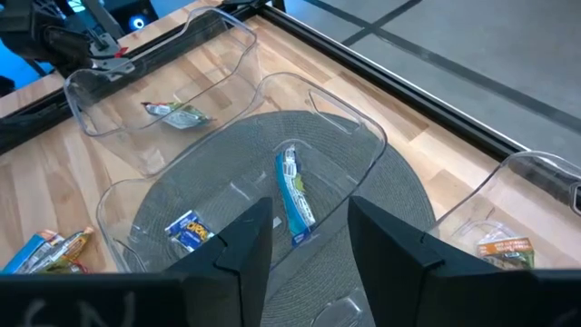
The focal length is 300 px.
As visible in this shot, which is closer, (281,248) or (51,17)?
(281,248)

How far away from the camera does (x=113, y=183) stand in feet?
1.414

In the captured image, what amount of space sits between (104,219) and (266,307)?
25.7 cm

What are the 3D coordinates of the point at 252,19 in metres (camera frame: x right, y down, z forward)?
(-0.080, -0.311, 0.641)

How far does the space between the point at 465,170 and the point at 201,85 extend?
0.438 meters

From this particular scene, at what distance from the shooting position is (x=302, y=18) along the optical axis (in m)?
2.183

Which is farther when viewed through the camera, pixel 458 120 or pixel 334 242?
pixel 458 120

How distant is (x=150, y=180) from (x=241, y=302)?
1.351 feet

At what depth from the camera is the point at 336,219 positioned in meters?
0.348

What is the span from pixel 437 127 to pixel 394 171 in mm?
95

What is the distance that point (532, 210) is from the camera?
1.046ft

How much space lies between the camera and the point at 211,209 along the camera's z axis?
382 mm

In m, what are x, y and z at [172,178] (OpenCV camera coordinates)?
(-0.167, 0.022, 0.421)

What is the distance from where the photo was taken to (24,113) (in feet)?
1.764

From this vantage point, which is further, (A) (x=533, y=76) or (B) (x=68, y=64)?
(A) (x=533, y=76)

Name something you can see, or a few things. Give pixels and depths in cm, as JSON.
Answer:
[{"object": "light-blue bar", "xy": [295, 194], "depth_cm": 34.0}, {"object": "tan bar", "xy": [505, 247], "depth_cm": 28.7}]

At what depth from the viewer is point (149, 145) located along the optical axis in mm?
467

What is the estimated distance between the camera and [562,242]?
0.297 metres
